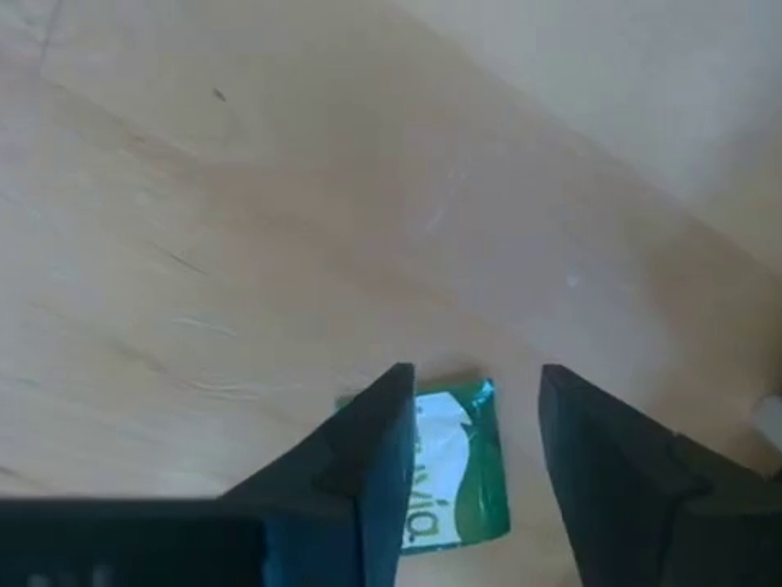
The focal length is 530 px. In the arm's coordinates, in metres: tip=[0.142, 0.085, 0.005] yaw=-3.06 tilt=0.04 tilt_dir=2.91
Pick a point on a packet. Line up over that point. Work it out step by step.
Packet: pixel (465, 488)
Going straight down, the gripper lands at: (476, 351)
Error right in the picture ~ -0.001 m
Error up in the picture ~ -0.039 m
Picture right, in the arm's axes = (cos(yaw), sin(yaw)) = (cos(-3.06), sin(-3.06)) = (-0.997, -0.082)
Picture up, in the arm's axes = (-sin(yaw), cos(yaw)) = (0.082, -0.997)
Move = error right * picture right + error up * picture up = -0.001 * (-0.997, -0.082) + (-0.039) * (0.082, -0.997) = (-0.002, 0.039) m
Target = tip + move = (0.142, 0.085) + (-0.002, 0.039) = (0.140, 0.124) m
Distance to move = sqrt((-0.002)**2 + 0.039**2) = 0.039 m
Lined up already (within 0.02 m)? 0.039 >= 0.02, so no
